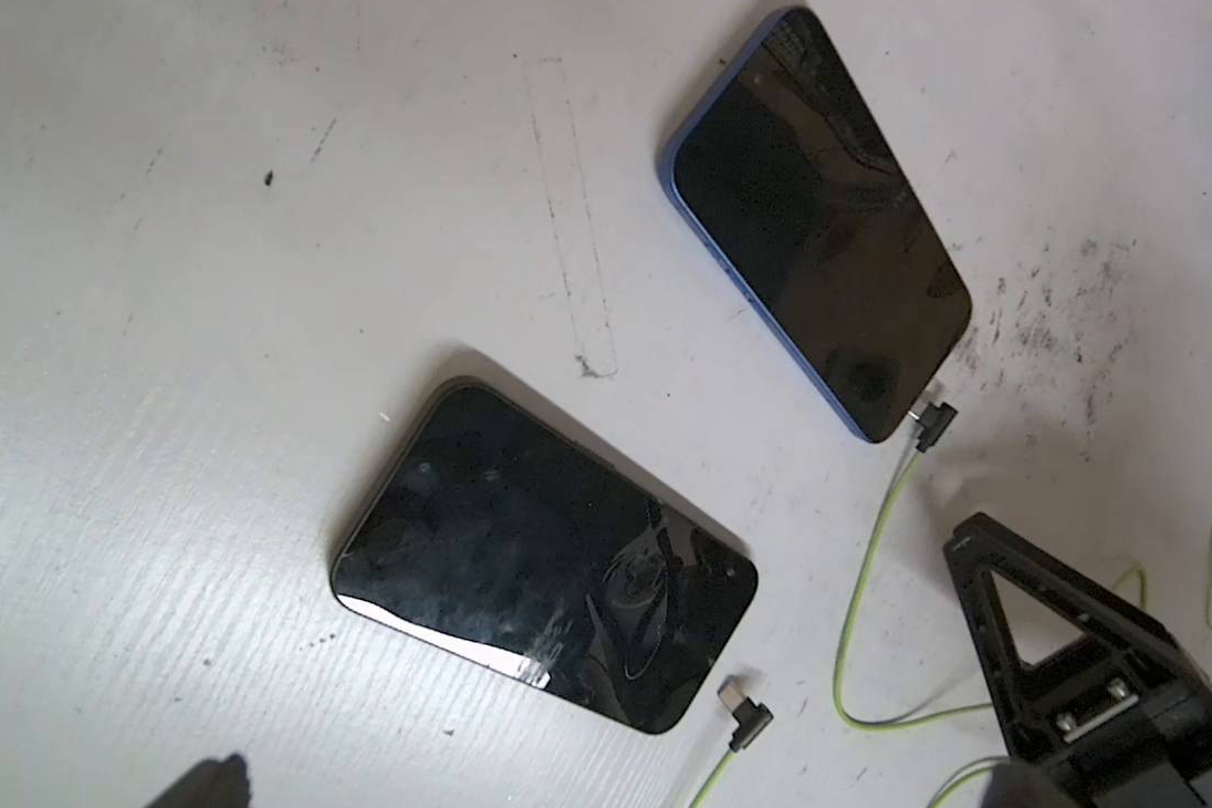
How wide does the hand have to open to take the phone seen at (x=783, y=175)? Answer in cm.
Answer: Approximately 7.3 centimeters.
